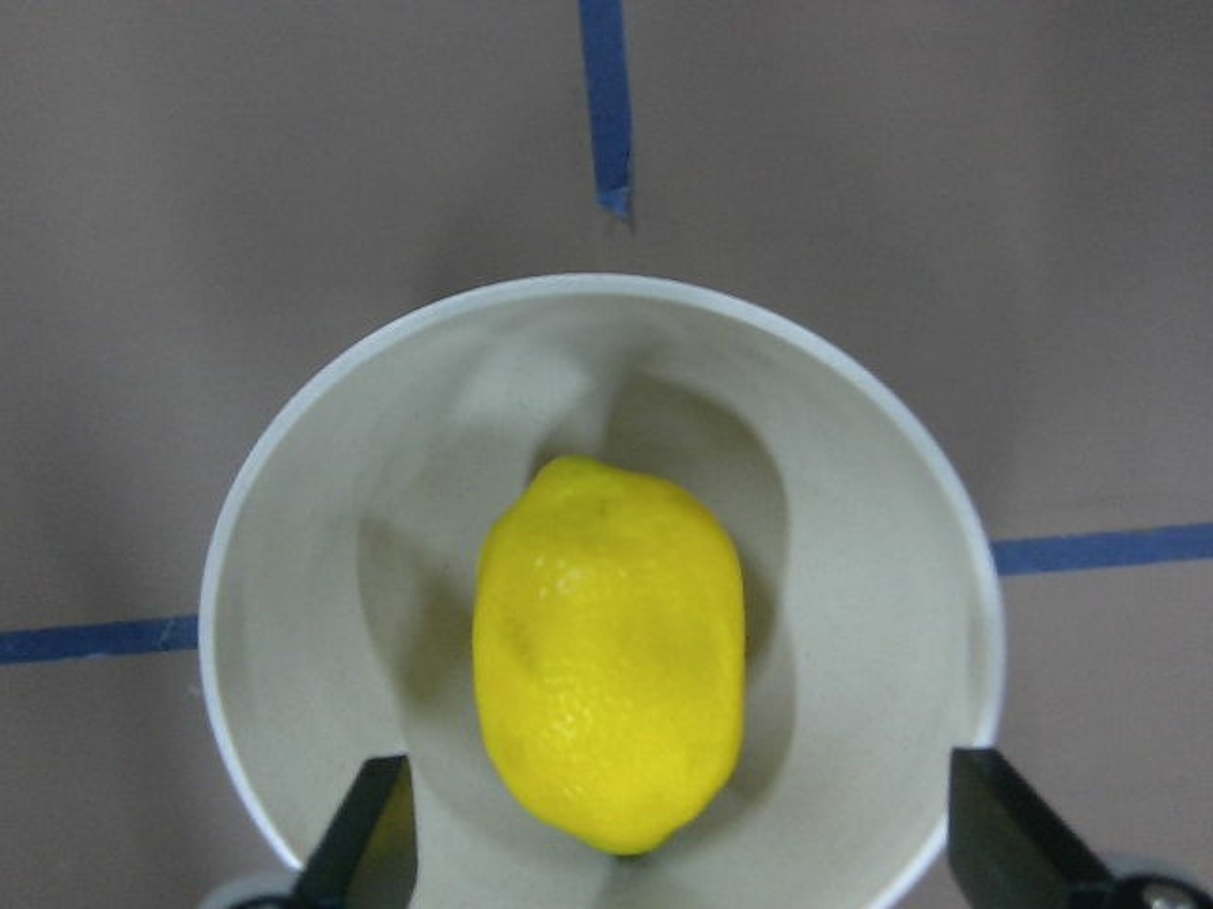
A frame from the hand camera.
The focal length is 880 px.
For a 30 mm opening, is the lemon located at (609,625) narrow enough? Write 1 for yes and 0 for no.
0
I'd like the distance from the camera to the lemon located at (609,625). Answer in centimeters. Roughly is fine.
17 cm
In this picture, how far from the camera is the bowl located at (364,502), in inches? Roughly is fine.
8 in
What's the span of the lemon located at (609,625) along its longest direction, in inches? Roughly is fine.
3 in
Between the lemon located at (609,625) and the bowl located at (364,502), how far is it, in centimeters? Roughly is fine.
7 cm
